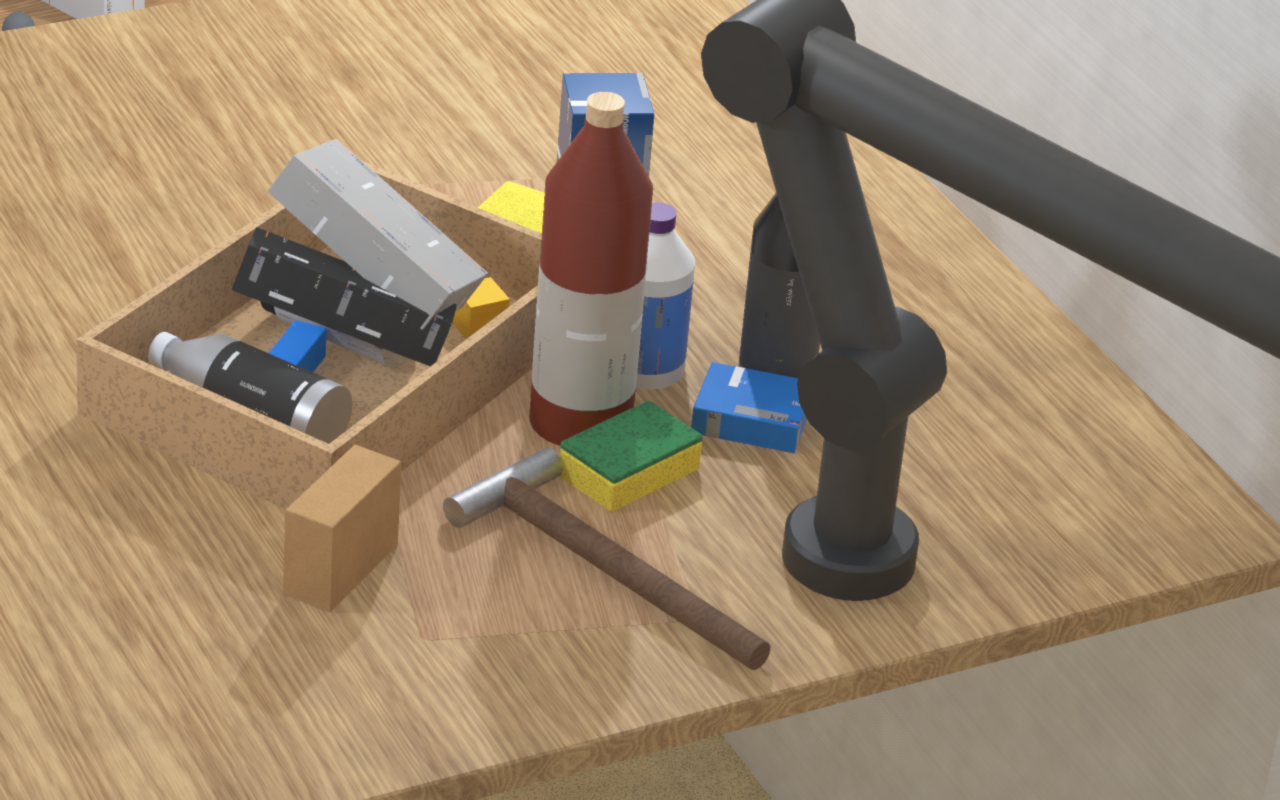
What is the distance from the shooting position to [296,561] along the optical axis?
2.875 metres

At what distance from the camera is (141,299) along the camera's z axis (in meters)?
3.095

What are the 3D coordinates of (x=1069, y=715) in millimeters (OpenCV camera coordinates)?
(402, 296, 3461)

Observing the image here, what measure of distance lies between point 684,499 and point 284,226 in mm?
464

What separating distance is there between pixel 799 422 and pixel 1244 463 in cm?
37.6

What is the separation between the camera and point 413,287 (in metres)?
3.075

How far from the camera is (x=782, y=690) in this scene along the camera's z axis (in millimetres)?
2849

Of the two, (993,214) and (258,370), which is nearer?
(258,370)

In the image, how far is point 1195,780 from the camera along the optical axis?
3280mm

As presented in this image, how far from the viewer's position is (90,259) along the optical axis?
3279 millimetres

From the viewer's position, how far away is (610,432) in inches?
120.27

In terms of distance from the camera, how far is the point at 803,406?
2882 mm

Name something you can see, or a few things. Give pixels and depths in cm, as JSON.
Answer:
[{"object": "bottle", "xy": [257, 382], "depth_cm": 302.8}]

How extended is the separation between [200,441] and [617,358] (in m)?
0.349

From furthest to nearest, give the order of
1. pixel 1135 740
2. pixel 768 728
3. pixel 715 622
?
1. pixel 768 728
2. pixel 1135 740
3. pixel 715 622

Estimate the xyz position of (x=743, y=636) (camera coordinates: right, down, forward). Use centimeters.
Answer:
(8.0, 18.3, 285.9)

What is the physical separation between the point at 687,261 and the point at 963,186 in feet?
1.551

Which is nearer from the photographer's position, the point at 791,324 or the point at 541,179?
the point at 791,324
